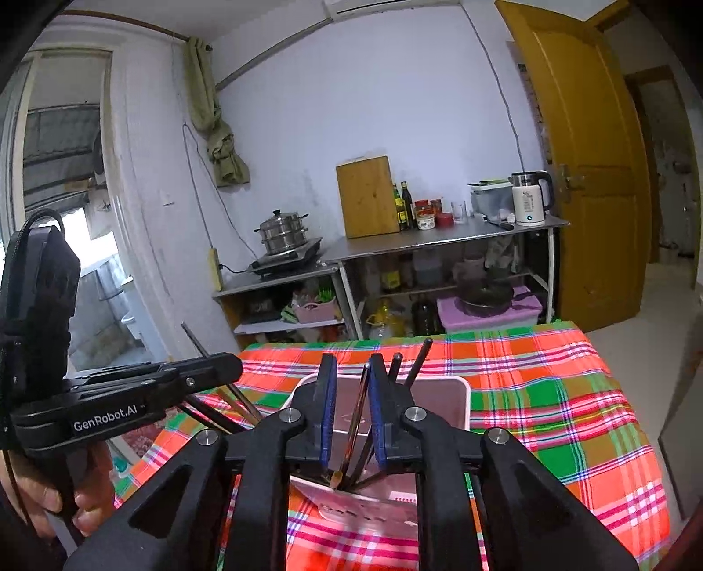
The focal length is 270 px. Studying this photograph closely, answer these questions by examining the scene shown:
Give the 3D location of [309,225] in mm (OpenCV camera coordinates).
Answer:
(-250, -436, 1648)

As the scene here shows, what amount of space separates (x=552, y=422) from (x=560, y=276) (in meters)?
1.243

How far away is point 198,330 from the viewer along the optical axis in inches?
50.06

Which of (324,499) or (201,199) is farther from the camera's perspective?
(201,199)

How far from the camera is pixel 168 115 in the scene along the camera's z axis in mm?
1006

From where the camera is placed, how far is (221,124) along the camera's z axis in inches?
53.30

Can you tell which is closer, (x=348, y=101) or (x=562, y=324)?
(x=562, y=324)

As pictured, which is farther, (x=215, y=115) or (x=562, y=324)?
(x=215, y=115)

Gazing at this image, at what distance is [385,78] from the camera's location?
1189 mm

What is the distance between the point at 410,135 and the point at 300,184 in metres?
0.722

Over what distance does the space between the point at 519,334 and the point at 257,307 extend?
4.568 feet

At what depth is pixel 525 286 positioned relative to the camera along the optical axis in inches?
50.03

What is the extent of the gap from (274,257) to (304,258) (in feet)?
0.594

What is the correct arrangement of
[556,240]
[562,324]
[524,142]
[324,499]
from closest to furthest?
[324,499] < [562,324] < [556,240] < [524,142]

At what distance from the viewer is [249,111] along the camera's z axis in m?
1.390

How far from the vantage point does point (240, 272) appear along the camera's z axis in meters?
1.583

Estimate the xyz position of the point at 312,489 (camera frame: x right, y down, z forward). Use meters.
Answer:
(-0.029, 0.155, 0.172)

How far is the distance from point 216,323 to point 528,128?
216.6 centimetres

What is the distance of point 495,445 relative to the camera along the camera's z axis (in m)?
0.064

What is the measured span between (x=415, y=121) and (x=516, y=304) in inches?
44.42

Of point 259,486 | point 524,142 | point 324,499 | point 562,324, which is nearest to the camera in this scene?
point 259,486

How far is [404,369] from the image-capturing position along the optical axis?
0.435 metres

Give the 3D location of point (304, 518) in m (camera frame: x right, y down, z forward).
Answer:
(-0.049, 0.245, 0.217)
